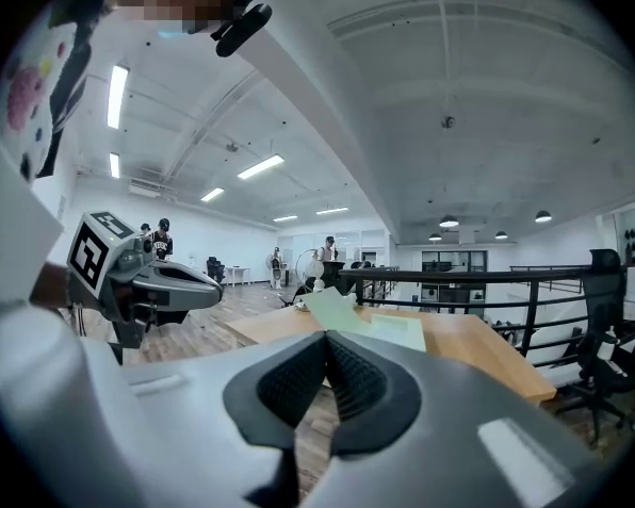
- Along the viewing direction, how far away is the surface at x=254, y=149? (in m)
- 3.324 m.
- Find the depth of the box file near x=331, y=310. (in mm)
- 724 mm.
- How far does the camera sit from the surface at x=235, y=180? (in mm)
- 4617 mm.
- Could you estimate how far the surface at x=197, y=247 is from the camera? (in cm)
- 493.1 cm.
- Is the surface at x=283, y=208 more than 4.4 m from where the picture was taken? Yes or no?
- Yes.
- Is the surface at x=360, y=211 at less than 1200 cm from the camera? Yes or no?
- Yes.
